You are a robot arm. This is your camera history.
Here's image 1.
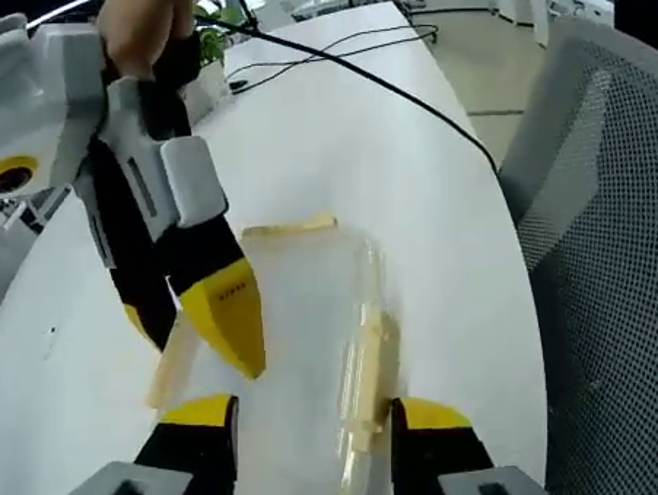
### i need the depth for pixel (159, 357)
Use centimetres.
23.7 cm.

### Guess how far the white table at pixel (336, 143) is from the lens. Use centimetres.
36.8 cm.

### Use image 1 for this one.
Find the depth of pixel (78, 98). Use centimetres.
7.5 cm.

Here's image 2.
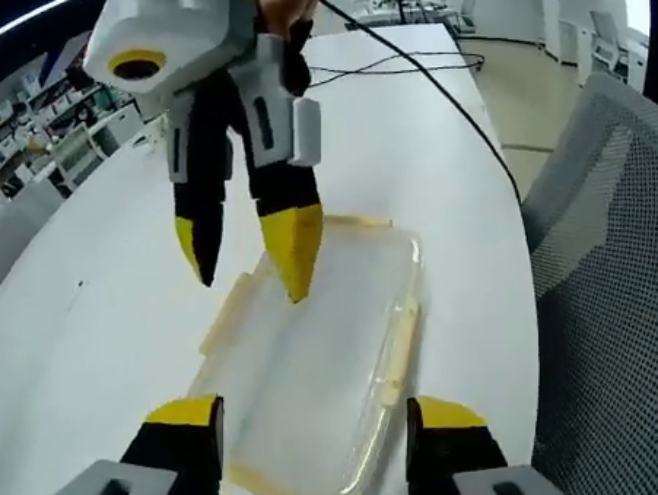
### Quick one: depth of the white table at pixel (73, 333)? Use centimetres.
30.2 cm.

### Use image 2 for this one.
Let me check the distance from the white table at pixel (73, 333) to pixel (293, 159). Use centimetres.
40.4 cm.

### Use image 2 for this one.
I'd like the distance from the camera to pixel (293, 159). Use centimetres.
13.1 cm.

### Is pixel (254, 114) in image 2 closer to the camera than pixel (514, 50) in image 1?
Yes.

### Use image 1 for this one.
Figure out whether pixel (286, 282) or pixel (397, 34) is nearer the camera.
Pixel (286, 282).

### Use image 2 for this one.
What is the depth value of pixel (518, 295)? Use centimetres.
21.9 cm.

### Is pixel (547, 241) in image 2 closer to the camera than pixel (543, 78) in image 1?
No.

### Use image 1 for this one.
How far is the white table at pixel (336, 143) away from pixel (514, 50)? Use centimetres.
338.7 cm.

